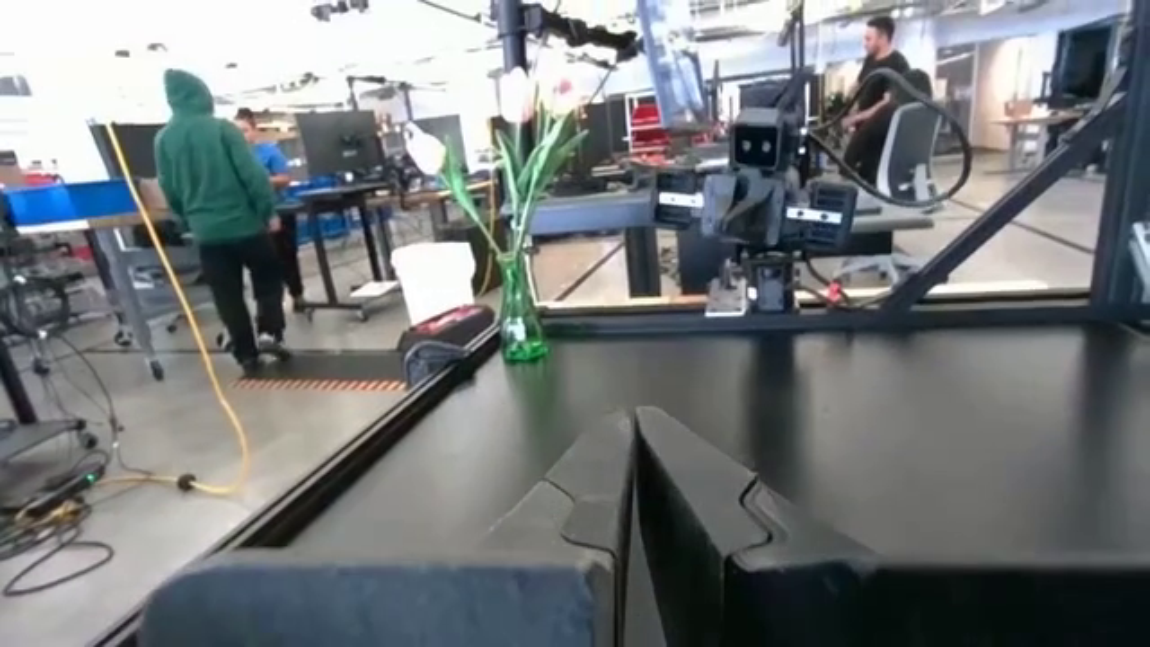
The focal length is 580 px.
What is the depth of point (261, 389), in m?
3.10
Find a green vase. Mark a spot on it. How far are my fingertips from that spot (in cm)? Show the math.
Where the fingertips would meet: at (634, 430), depth ≈ 11.0 cm
Green vase: at (521, 329), depth ≈ 72.5 cm
Forward = object depth − fingertip depth = 72.5 − 11.0 = 61.5 cm
Right of the fingertips ≈ -8.3 cm
Down from the fingertips ≈ -1.8 cm
Total distance = √(forward² + right² + down²) = √(61.5² + (-8.3)² + (-1.8)²) = 62.1 cm
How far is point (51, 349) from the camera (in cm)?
403.4
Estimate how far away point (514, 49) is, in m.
1.14
